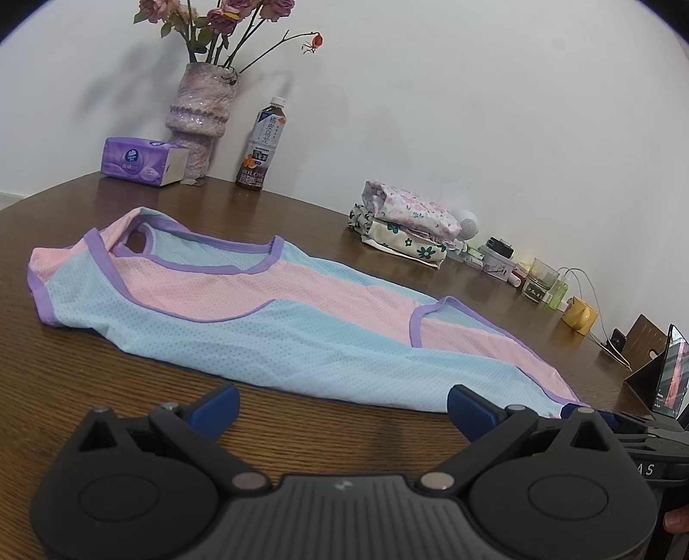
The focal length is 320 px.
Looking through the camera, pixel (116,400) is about 4.8 in away.
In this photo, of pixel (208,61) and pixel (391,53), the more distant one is pixel (391,53).
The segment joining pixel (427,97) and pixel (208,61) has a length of 20.1 in.
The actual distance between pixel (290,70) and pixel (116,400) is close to 28.8 in.
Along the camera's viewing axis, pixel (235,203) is 19.5 in out.
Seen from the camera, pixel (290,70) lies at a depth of 22.1 in.
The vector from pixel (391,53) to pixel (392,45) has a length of 1.0 in.
